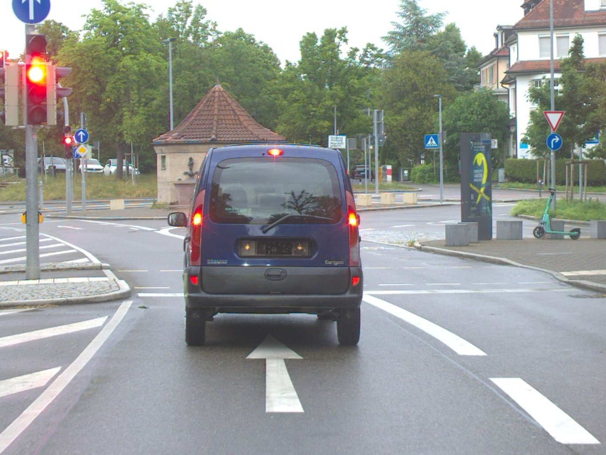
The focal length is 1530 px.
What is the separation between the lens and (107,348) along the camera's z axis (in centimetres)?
1395

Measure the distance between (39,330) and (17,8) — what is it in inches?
319

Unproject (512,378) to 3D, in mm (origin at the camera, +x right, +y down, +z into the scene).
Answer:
(1654, 1186, 12072)

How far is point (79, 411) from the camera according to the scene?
10093mm

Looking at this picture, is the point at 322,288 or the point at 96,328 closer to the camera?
the point at 322,288

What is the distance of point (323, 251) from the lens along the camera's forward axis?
13.4m

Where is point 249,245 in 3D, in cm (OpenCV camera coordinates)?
(-46, 16, 1325)

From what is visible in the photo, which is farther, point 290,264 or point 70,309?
point 70,309

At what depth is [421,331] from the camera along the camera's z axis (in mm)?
15404

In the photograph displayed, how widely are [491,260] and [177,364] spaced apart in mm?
16168

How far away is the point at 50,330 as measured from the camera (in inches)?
623

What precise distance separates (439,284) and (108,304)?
5.55m

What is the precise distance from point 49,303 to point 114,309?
842 millimetres

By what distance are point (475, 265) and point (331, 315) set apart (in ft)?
44.4

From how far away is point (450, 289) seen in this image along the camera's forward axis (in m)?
21.4

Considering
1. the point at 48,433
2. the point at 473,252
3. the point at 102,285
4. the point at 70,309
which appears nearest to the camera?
the point at 48,433

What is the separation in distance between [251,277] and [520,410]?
368 cm

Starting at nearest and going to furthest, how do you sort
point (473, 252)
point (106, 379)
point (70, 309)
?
point (106, 379) < point (70, 309) < point (473, 252)

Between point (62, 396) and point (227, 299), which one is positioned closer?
point (62, 396)

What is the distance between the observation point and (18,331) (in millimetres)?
15908

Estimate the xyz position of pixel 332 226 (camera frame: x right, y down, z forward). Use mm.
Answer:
(257, -10, 13334)

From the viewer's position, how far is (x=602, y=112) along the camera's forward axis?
187 ft

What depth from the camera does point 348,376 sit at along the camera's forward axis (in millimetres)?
12358
